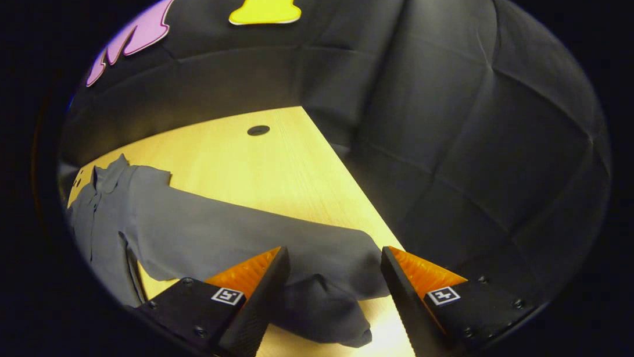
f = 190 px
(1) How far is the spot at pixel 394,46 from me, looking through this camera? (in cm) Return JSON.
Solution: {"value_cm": 35.1}
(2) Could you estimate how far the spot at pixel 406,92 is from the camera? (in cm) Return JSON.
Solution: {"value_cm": 38.3}
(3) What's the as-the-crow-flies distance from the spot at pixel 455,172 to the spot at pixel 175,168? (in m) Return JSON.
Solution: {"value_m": 0.609}
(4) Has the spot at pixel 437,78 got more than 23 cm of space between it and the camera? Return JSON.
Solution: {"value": true}
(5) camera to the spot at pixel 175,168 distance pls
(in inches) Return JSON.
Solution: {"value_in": 11.4}
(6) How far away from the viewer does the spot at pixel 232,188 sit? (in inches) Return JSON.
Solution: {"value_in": 10.2}
